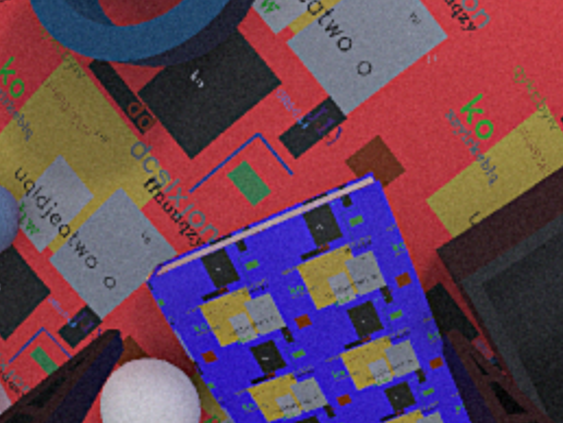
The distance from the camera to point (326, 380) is 0.242 m.
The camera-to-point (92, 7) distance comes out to 0.211 m.
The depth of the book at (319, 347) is 0.237 m.
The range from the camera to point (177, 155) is 0.242 m.
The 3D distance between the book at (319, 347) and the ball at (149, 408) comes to 0.092 m.
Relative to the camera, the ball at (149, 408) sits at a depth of 0.222 m.
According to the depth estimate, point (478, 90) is 0.226 m from the camera.
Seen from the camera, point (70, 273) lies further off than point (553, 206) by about 0.057 m.
